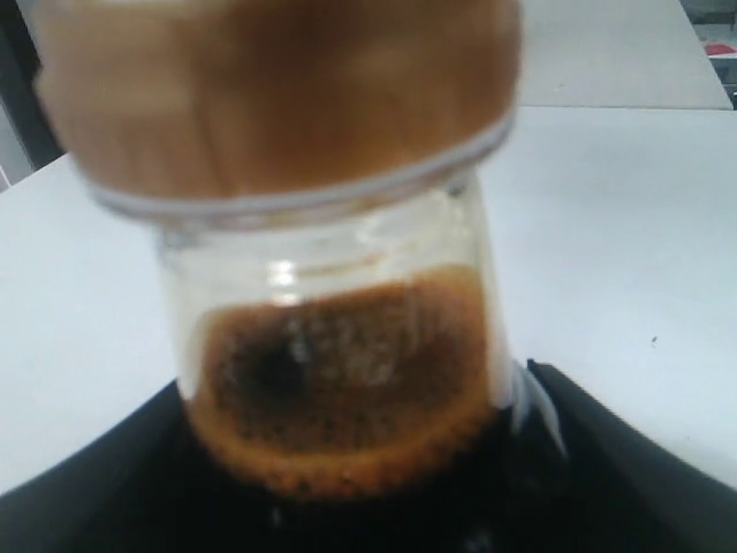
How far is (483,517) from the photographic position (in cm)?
6.6

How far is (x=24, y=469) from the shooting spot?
0.311m

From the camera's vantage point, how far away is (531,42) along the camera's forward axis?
0.807 m

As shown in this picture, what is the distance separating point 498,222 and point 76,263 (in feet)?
1.136

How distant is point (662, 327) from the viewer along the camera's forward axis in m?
0.326

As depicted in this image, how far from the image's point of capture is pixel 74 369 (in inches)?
14.59

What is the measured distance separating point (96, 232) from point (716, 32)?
2.303 meters

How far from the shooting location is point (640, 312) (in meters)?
0.339

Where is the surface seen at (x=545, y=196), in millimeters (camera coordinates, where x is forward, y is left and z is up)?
(462, -145, 44)

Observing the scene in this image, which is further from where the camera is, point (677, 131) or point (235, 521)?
point (677, 131)

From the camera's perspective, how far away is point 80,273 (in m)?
0.462

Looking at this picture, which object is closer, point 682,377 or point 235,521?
point 235,521

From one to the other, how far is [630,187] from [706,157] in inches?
3.12

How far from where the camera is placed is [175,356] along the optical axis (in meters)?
0.369

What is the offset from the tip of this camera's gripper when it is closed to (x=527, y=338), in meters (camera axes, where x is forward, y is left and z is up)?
(0.214, -0.093, -0.019)

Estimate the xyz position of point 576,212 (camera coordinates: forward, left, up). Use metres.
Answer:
(0.436, -0.161, 0.029)

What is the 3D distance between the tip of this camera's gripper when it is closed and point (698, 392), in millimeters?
238

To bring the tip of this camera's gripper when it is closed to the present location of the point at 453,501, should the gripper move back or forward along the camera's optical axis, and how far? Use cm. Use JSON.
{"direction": "back", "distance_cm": 5.0}

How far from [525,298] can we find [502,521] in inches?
12.18

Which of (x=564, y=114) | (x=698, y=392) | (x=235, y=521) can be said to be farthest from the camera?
(x=564, y=114)

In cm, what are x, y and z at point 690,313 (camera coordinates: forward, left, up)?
(33.2, -18.8, -3.6)

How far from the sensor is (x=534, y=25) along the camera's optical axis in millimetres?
871

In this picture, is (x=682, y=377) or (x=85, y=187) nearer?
(x=682, y=377)

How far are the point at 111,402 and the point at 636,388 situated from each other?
0.297m

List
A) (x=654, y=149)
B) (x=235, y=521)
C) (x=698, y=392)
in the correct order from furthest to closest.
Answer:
(x=654, y=149), (x=698, y=392), (x=235, y=521)

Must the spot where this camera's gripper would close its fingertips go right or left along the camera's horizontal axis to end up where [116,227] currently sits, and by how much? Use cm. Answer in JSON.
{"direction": "left", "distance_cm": 22.9}

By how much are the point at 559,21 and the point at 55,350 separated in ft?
2.689
